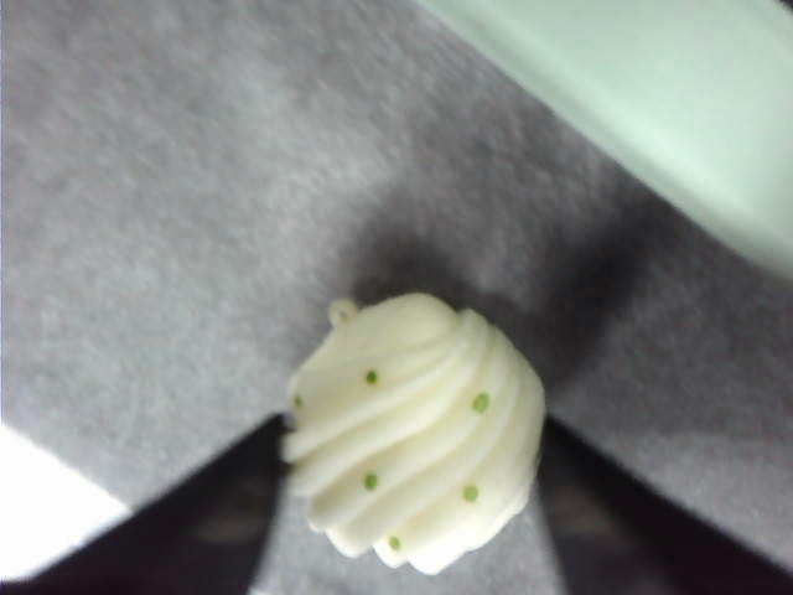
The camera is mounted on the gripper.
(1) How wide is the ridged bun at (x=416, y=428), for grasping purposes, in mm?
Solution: 48 millimeters
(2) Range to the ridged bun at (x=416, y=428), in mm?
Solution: 98 millimeters
